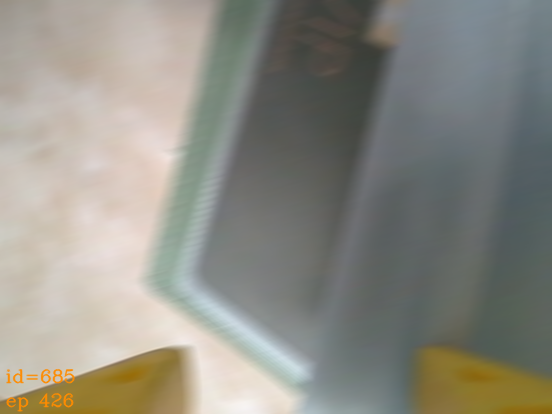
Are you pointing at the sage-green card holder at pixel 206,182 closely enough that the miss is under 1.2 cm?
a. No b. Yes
a.
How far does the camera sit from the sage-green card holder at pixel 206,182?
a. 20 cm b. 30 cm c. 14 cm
c.
